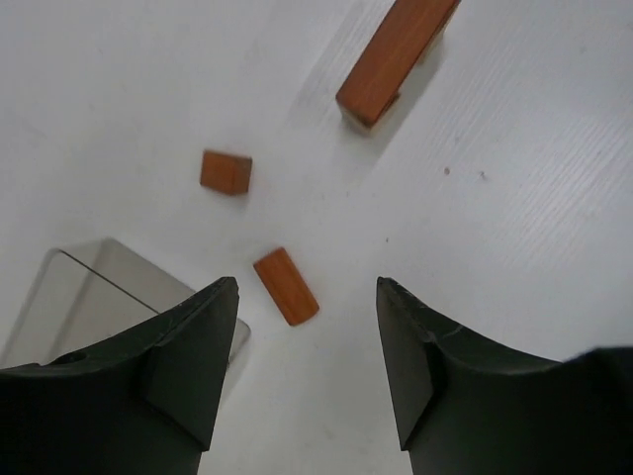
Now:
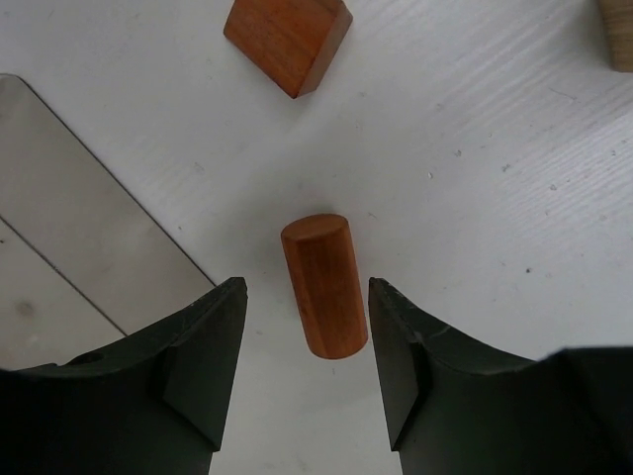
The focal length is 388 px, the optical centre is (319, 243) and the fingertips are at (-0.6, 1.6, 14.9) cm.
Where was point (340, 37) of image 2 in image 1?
[248, 168]
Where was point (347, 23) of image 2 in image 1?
[250, 162]
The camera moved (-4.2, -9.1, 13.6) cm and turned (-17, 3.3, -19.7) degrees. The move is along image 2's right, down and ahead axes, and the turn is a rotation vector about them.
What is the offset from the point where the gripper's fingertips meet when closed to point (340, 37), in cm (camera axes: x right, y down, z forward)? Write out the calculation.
Same point in image 1: (248, 168)
Lens distortion: small
Corrected for the turn = (248, 168) rotated by (17, -3.3, 19.7) degrees = (270, 10)
Disparity in x = 270 - 340 = -70 px
Pixels from centre = 270 - 319 = -49 px
Depth = (focal length * move right - pixels from centre * move ahead) / disparity = (388 * (-4.2) - (-49) * 13.6) / (-70) = (-1629.6 - (-666.4)) / (-70) = -963.2 / (-70) = 13.8 cm
Right of the camera = (x - centre x) * depth / focal length = (340 - 319) * 13.8 / 388 = 0.7 cm
Down from the camera = (y - centre y) * depth / focal length = (37 - 243) * 13.8 / 388 = -7.3 cm
From the fingertips = (right, down, depth) - fingertips = (0.7, -7.3, 13.8) - (-0.6, 1.6, 14.9) = (1.3, -8.9, -1.1) cm
Between the fingers? no
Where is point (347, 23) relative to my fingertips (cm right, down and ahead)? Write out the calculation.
Same point in image 1: (250, 162)
Lens distortion: small
Corrected for the turn = (250, 162) rotated by (17, -3.3, 19.7) degrees = (274, 4)
Disparity in x = 274 - 347 = -73 px
Pixels from centre = 274 - 319 = -45 px
Depth = (focal length * move right - pixels from centre * move ahead) / disparity = (388 * (-4.2) - (-45) * 13.6) / (-73) = (-1629.6 - (-612)) / (-73) = -1017.6 / (-73) = 13.9 cm
Right of the camera = (x - centre x) * depth / focal length = (347 - 319) * 13.9 / 388 = 1.0 cm
Down from the camera = (y - centre y) * depth / focal length = (23 - 243) * 13.9 / 388 = -7.9 cm
From the fingertips = (right, down, depth) - fingertips = (1.0, -7.9, 13.9) - (-0.6, 1.6, 14.9) = (1.6, -9.5, -1.0) cm
Between the fingers? no
